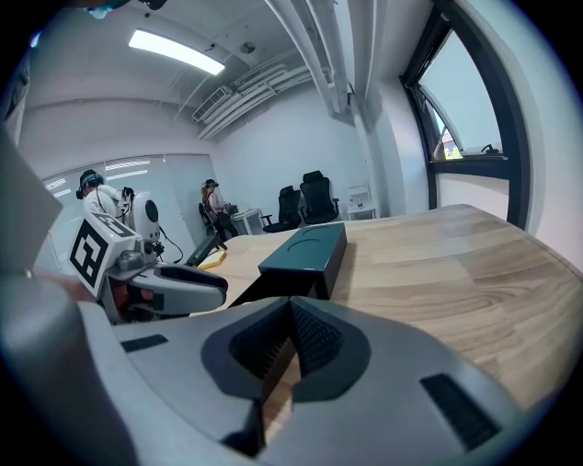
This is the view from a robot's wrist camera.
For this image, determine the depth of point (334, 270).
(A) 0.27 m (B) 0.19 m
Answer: (A)
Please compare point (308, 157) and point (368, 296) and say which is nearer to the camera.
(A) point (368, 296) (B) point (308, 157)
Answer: (A)
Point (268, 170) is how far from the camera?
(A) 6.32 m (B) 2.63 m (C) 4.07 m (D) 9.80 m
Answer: (B)
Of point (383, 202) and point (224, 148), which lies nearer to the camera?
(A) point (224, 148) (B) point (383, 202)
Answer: (B)
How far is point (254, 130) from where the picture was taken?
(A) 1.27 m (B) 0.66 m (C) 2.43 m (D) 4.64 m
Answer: (C)
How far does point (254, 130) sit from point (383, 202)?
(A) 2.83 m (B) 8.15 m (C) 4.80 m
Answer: (A)
